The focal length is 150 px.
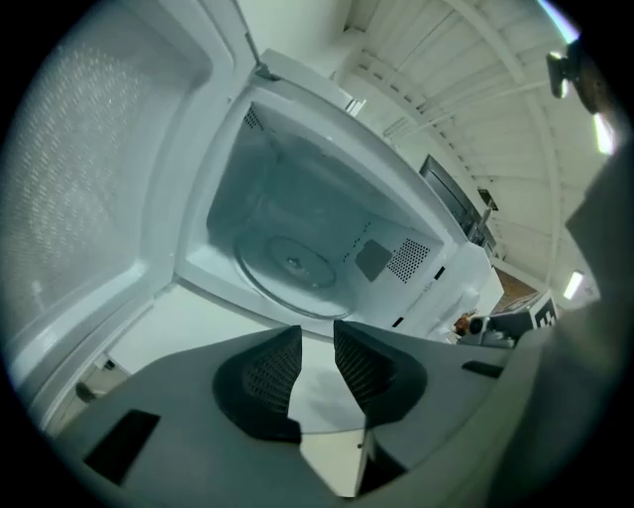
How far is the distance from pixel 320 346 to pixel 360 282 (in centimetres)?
16.4

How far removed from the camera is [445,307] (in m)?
0.187

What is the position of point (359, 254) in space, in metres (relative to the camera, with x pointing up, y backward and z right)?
(-0.004, -0.374, 0.100)

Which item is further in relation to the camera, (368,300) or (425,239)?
(368,300)

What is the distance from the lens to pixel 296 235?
0.405 meters

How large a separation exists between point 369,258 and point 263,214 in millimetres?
289

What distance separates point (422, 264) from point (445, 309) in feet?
0.280

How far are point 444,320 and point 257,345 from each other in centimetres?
27.5

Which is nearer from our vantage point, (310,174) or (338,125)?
(338,125)

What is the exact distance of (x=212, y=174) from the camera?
11.4cm

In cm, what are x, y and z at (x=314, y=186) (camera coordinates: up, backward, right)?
(17.1, -36.1, -1.4)

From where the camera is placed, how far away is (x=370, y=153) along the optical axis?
121 millimetres

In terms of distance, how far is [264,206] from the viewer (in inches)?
14.33

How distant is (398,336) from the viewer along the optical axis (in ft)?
0.221

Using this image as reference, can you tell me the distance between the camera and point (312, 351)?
0.627ft

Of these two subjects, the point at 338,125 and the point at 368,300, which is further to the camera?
the point at 368,300

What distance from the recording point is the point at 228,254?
19.2 centimetres

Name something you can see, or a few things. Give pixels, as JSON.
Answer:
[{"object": "round glass turntable plate", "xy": [293, 265]}]
